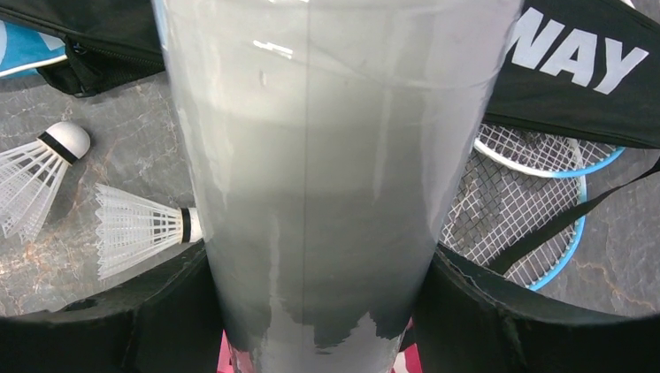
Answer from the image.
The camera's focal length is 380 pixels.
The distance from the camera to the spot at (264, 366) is 4.4 inches.
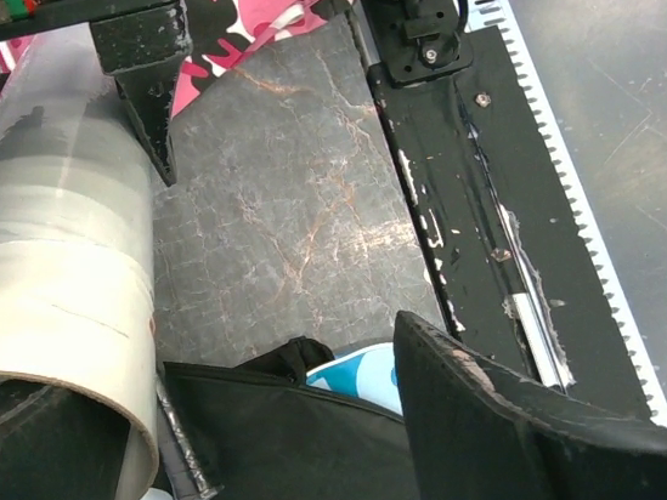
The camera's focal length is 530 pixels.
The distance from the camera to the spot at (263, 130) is 16.7 inches.
